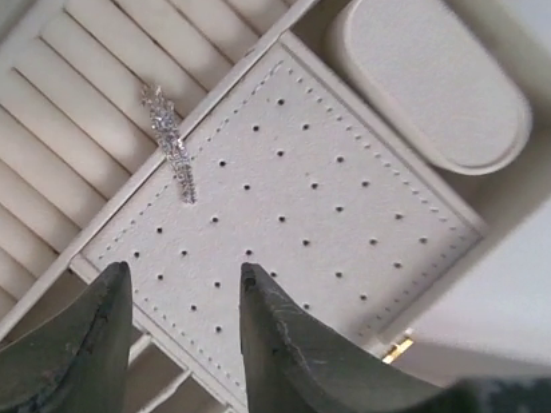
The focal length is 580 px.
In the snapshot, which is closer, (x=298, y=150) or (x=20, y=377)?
(x=20, y=377)

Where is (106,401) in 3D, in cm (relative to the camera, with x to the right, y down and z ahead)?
(-2.9, 3.3, 9.5)

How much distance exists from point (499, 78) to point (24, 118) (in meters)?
0.160

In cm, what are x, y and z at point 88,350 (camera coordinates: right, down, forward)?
(-2.9, 2.2, 8.5)

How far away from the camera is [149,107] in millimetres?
197

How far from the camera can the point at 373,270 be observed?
0.208 meters

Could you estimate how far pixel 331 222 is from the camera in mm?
205

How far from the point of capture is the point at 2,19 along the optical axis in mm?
179

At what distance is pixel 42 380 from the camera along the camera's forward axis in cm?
7.1

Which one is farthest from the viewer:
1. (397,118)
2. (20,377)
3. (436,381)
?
(436,381)

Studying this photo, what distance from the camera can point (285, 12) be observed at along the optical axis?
19.1 cm

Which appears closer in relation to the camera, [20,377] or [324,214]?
[20,377]

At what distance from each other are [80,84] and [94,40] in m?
0.016

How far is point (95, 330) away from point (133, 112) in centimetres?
12.1

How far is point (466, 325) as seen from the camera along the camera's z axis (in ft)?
0.972

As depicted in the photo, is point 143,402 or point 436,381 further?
point 436,381

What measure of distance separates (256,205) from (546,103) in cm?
10.2

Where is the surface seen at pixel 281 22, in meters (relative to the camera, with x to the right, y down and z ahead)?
(0.001, -0.060, 0.190)

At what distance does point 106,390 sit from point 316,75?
0.132 m

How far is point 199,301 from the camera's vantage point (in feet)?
0.674

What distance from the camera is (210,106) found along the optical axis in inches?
7.60

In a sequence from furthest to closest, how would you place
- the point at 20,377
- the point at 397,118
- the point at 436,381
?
the point at 436,381 → the point at 397,118 → the point at 20,377

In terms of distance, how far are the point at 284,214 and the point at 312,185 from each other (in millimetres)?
14
